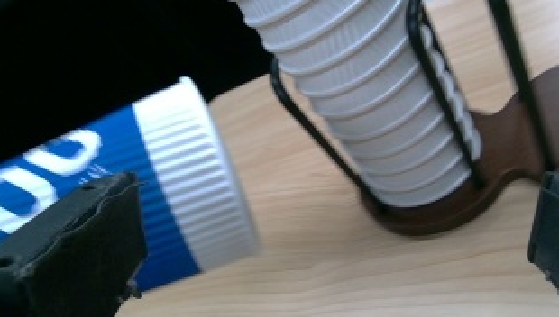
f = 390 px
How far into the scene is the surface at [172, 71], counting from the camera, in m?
Looks like 1.420 meters.
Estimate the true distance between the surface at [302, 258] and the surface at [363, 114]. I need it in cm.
Just about 13.7 centimeters.
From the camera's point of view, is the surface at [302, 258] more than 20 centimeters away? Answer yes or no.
yes
